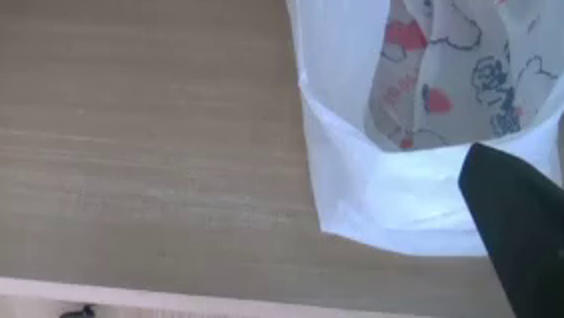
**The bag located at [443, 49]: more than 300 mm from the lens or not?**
Yep.

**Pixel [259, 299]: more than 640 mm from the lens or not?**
Nope.

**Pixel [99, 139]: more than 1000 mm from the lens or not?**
Nope.

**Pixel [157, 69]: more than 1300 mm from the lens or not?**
Nope.

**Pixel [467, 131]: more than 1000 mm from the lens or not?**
Nope.

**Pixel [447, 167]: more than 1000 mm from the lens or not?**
Nope.

